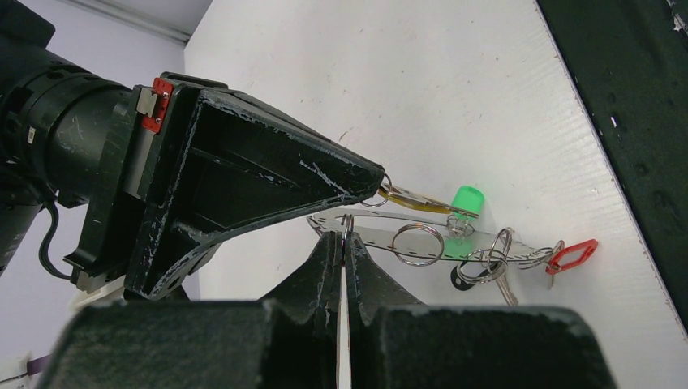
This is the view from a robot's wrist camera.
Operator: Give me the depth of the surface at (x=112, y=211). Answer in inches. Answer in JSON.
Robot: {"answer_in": 6.1}
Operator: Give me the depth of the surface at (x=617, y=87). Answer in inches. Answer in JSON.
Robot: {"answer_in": 9.6}
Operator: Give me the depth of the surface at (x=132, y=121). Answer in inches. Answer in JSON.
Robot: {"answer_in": 5.7}
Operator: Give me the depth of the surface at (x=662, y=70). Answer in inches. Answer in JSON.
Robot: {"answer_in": 8.9}
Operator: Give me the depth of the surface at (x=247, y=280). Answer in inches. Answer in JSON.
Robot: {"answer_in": 23.9}
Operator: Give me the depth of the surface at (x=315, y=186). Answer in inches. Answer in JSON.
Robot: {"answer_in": 6.4}
